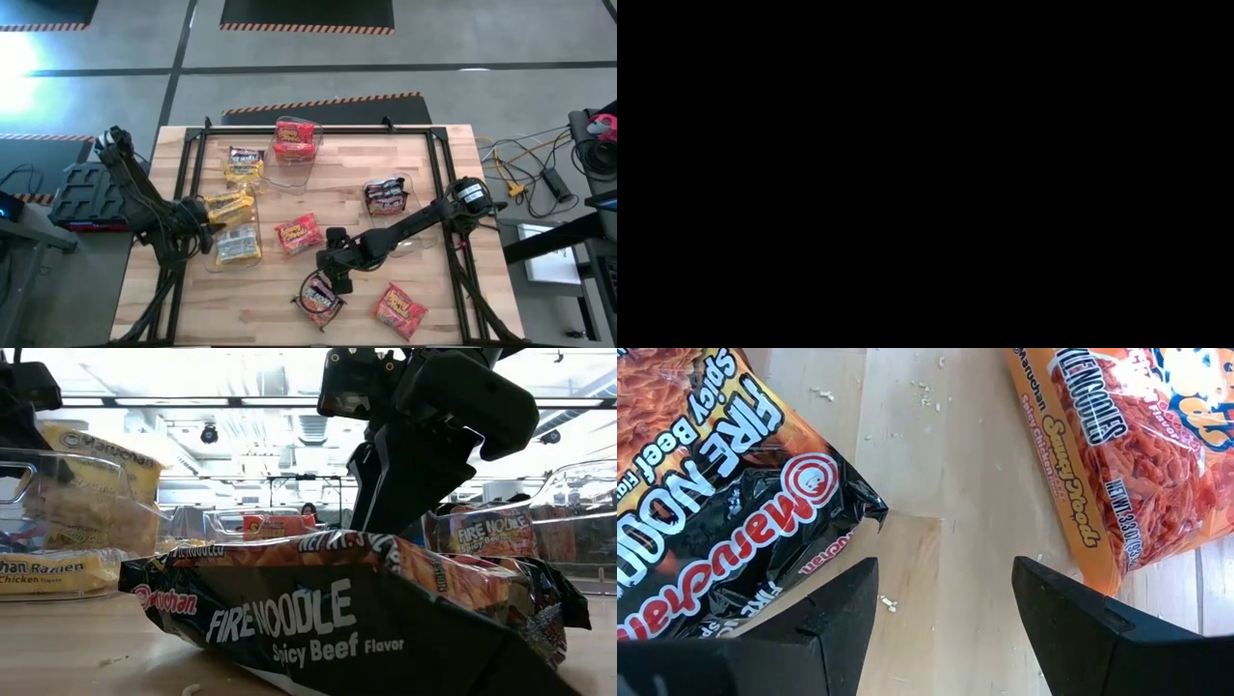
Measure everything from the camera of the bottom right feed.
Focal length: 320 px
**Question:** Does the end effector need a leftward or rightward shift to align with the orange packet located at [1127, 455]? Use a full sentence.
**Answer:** The orange packet located at [1127, 455] is positioned to the gripper's right.

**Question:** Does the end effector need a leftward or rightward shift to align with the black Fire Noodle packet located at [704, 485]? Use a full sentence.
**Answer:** The black Fire Noodle packet located at [704, 485] is positioned to the gripper's left.

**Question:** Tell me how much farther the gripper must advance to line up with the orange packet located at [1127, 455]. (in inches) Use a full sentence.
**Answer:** The fingertips would draw level with the orange packet located at [1127, 455] after a forward move of 1.0 in.

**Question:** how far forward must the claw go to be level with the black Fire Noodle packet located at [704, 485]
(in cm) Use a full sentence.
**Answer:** The gripper's remaining advance to be level with the black Fire Noodle packet located at [704, 485] is 1.6 cm.

